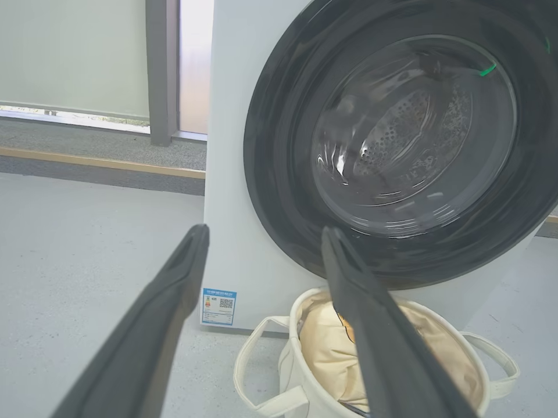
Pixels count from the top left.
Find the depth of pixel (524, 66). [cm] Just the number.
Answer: 36.5
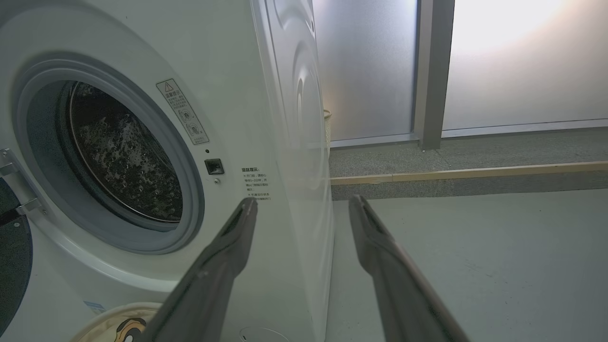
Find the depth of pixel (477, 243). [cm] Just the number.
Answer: 74.9
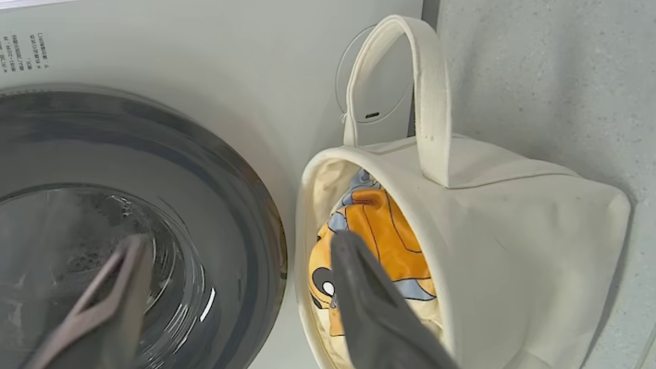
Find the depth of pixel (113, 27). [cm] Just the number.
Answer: 37.5
